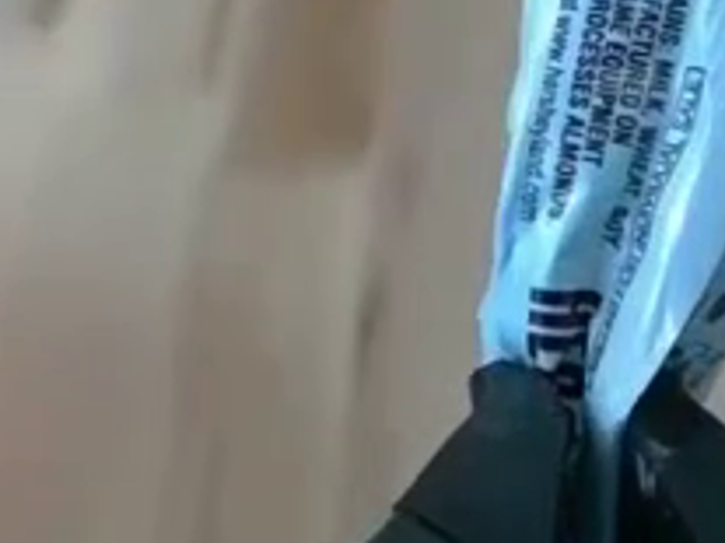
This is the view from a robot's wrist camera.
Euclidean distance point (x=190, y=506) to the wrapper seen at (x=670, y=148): 19.0 centimetres
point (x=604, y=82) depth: 10.0 centimetres
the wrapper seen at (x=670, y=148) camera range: 9.7 centimetres
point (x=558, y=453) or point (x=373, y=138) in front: point (x=558, y=453)
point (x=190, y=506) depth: 26.4 centimetres
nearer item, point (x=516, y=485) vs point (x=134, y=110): point (x=516, y=485)
